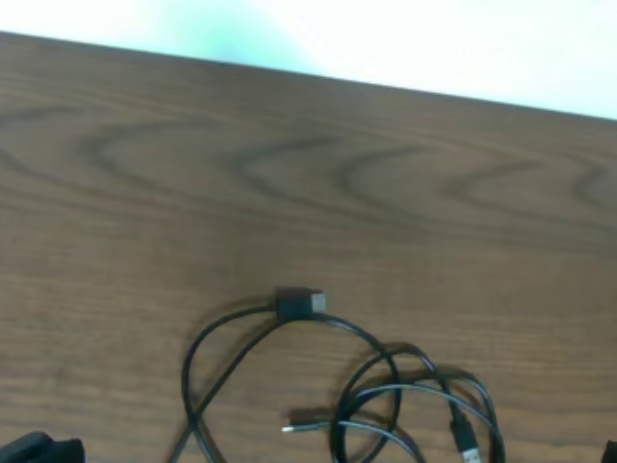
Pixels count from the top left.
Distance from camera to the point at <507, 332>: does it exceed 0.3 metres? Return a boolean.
true
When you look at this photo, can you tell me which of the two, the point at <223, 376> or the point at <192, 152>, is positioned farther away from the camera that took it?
the point at <192, 152>
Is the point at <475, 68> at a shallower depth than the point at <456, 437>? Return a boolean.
false
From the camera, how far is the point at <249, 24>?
0.492 metres
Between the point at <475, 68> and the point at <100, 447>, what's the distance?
0.441 metres
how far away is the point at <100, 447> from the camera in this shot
0.383 metres
